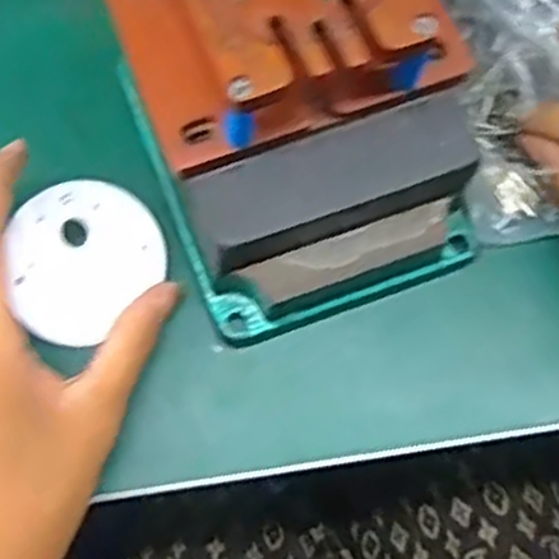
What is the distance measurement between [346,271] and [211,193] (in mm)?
62

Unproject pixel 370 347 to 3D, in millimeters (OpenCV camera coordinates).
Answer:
(36, 27, 367)

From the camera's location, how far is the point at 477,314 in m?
0.371

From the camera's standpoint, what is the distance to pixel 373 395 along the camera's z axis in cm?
36.2

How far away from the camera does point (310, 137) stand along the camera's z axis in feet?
1.022

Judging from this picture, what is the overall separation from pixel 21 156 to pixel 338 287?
0.129m

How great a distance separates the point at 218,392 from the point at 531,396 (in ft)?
0.396

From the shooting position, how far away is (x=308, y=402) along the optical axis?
1.167 feet

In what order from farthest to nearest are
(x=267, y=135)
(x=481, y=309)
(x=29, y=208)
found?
1. (x=481, y=309)
2. (x=29, y=208)
3. (x=267, y=135)

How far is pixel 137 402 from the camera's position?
1.113 feet

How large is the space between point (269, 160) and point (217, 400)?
9.7 cm

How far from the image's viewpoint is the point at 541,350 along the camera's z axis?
0.367m

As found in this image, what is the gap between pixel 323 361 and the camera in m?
0.362

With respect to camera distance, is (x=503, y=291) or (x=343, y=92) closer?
(x=343, y=92)

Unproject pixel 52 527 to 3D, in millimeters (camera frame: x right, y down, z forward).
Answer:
(-74, 81, 290)

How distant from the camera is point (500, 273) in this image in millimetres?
372

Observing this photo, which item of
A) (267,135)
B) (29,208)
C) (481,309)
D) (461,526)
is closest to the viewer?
(267,135)

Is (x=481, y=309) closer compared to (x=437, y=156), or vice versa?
(x=437, y=156)

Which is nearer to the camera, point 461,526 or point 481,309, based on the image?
point 481,309

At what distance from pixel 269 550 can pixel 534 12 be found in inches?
12.89

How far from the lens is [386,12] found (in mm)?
280

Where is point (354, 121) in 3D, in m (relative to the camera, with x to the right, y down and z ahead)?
(0.026, -0.055, 0.314)
